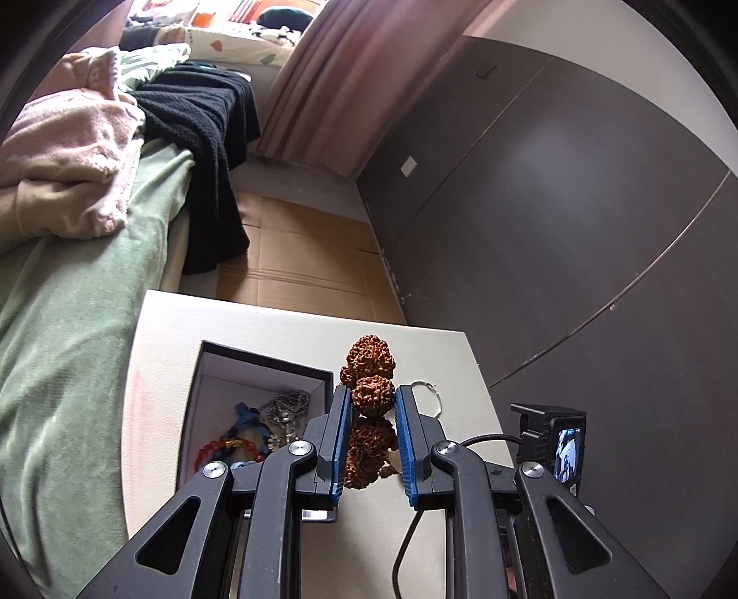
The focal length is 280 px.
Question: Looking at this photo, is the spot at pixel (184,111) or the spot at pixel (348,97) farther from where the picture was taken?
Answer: The spot at pixel (348,97) is more distant.

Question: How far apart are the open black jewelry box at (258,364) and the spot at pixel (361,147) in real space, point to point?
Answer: About 149.7 centimetres.

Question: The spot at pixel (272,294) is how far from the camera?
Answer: Roughly 84.4 centimetres from the viewpoint.

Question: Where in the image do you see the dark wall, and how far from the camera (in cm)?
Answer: (577,231), 55.4 centimetres

